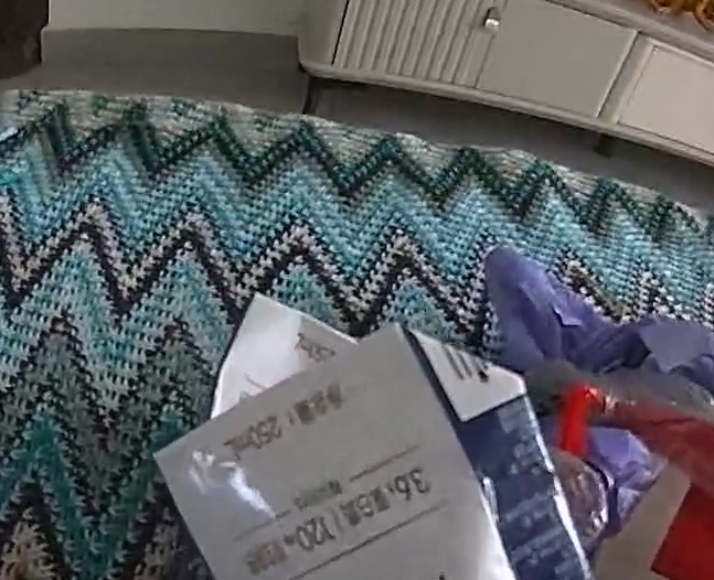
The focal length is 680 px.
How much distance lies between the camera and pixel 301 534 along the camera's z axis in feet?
0.374

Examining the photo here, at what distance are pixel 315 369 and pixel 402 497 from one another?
2.8 cm

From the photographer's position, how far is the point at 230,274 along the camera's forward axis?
0.258m

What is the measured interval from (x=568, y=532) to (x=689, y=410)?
79 mm

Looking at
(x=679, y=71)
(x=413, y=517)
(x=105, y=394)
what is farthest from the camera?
(x=679, y=71)

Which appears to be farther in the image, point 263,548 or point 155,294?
point 155,294

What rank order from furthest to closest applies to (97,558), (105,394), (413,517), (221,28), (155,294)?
(221,28) > (155,294) > (105,394) > (97,558) > (413,517)

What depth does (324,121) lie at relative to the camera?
1.161 feet

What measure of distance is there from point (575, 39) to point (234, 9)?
2.393 feet

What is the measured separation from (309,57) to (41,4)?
717 mm

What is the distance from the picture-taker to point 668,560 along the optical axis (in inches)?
6.62

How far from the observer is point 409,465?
0.114 m

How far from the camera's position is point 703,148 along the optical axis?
1.458 m

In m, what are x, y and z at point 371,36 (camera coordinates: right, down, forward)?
(0.019, -0.494, 1.247)

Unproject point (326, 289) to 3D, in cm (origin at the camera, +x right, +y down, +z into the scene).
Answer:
(-1.2, 0.0, 26.2)

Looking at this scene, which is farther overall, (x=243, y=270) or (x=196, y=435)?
(x=243, y=270)

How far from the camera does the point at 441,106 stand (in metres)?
1.492

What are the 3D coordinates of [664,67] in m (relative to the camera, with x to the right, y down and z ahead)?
(0.635, -0.517, 1.311)

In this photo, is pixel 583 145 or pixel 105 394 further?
pixel 583 145

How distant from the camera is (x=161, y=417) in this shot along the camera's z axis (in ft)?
0.663

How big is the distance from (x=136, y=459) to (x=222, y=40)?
145.5 cm

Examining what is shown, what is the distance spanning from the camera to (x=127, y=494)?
180 mm
